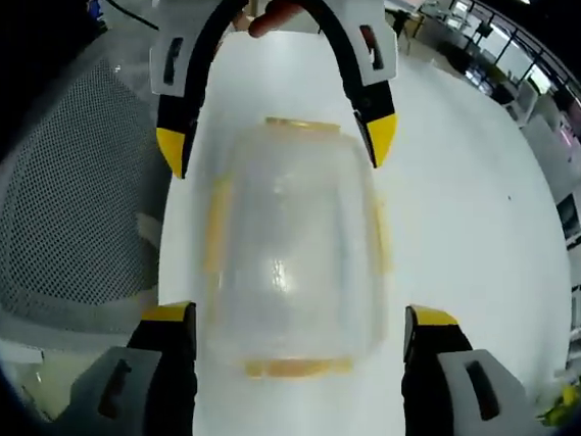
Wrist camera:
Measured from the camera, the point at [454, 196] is 25 centimetres away.
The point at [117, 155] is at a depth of 17 centimetres.
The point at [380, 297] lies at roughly 19 centimetres from the camera.
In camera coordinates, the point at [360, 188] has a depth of 23 centimetres.
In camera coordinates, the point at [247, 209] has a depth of 21 centimetres.
